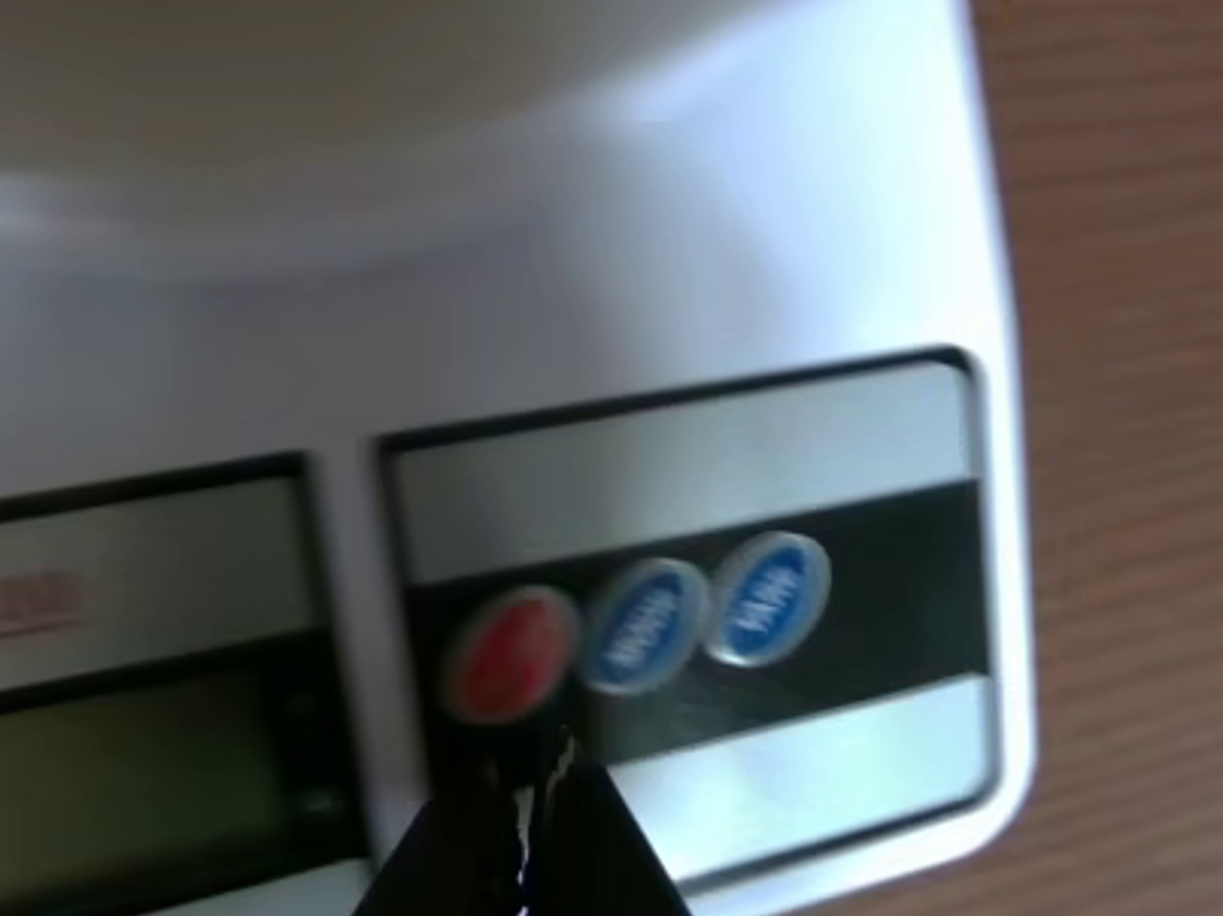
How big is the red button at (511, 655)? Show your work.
Physical size ≈ 1.5 cm
Endpoints: (477, 724), (545, 588)
Size in the image = √((545 - 477)² + (724 - 588)²) = 152 px
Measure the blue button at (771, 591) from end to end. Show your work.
Physical size ≈ 1.5 cm
Endpoints: (761, 665), (780, 533)
Size in the image = √((780 - 761)² + (665 - 533)²) = 133 px
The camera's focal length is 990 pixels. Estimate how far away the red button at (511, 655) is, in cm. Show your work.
Distance from the camera = focal length · physical size / size in the image = 990 · 1.5 / 152 = 9.8 cm
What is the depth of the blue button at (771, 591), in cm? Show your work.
Distance from the camera = focal length · physical size / size in the image = 990 · 1.5 / 133 = 11.2 cm
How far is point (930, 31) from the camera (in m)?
0.107
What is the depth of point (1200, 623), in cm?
14.2
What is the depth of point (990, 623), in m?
0.114
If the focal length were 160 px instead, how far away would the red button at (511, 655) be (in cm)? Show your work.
Distance from the camera = focal length · physical size / size in the image = 160 · 1.5 / 152 = 1.6 cm
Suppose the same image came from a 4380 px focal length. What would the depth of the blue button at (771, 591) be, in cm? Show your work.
Distance from the camera = focal length · physical size / size in the image = 4380 · 1.5 / 133 = 49.4 cm
